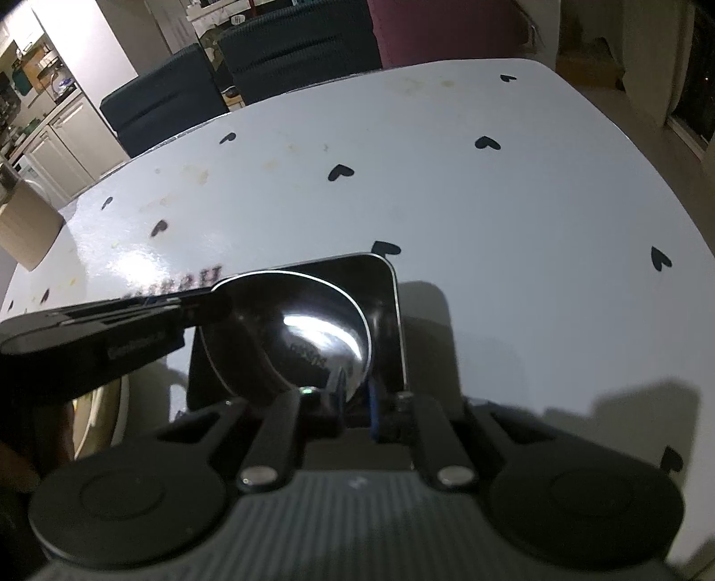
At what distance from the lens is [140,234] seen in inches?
13.37

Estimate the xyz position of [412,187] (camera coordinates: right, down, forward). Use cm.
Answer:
(4.6, -10.5, 28.0)

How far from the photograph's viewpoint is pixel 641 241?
0.210 metres

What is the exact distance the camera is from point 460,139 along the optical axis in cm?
30.3

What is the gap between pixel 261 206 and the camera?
307 millimetres

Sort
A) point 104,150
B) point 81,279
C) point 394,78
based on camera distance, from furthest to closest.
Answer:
point 104,150, point 394,78, point 81,279

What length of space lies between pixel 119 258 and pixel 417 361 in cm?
37.1

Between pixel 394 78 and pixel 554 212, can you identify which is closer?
pixel 554 212

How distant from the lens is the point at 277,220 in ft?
0.961

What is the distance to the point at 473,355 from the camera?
20.2 cm

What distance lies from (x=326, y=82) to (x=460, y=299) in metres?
0.417

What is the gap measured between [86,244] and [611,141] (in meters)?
0.735

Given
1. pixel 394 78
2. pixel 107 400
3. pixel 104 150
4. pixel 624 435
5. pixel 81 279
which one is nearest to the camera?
pixel 624 435

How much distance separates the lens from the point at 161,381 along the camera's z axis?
0.236 metres

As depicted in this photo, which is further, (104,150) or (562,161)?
(104,150)

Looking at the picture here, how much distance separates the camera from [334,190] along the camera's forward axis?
0.296 m

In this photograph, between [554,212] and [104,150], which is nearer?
[554,212]

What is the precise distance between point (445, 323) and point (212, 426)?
17.2cm

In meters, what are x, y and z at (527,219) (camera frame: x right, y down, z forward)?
(0.137, -0.070, 0.242)

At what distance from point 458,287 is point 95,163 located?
8.907 ft

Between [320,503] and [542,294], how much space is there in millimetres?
215

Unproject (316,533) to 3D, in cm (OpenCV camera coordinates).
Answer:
(-0.7, 3.6, 4.2)

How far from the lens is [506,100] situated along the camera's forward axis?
0.330 metres
